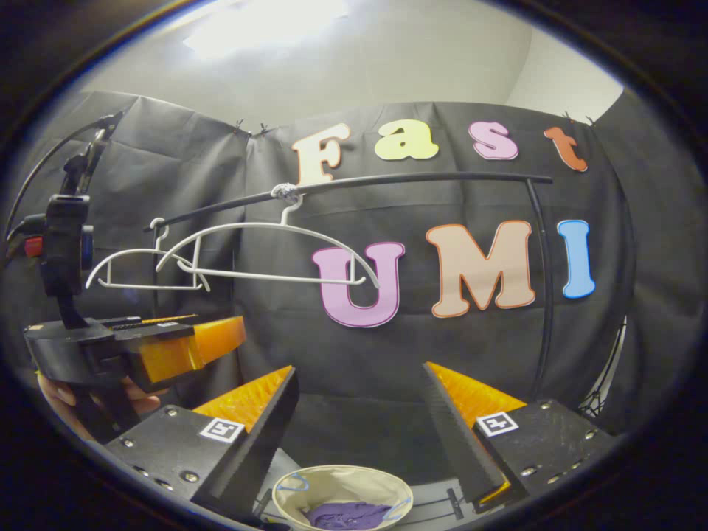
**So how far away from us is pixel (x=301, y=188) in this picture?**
Maybe 15.7 inches.

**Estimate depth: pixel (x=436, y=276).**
About 26.6 inches.

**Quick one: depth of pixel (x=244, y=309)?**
Looks like 30.6 inches.

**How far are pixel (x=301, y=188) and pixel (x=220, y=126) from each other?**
It comes to 34.1 inches.

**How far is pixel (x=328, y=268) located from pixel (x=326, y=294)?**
That's roughly 4.0 inches.

